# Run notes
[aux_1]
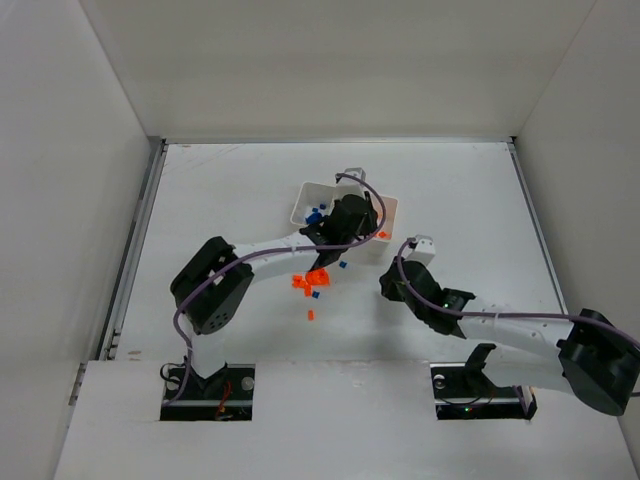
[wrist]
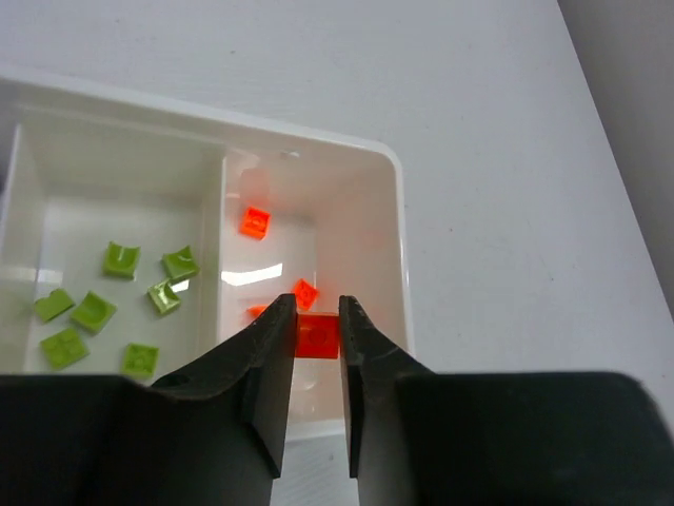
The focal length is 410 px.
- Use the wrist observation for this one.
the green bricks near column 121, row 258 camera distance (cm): 23
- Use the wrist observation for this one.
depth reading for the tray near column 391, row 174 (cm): 22
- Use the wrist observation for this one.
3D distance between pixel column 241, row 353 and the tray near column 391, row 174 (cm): 15
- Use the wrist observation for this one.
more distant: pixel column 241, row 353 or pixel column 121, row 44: pixel column 121, row 44
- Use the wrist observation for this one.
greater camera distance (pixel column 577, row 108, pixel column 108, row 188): pixel column 577, row 108
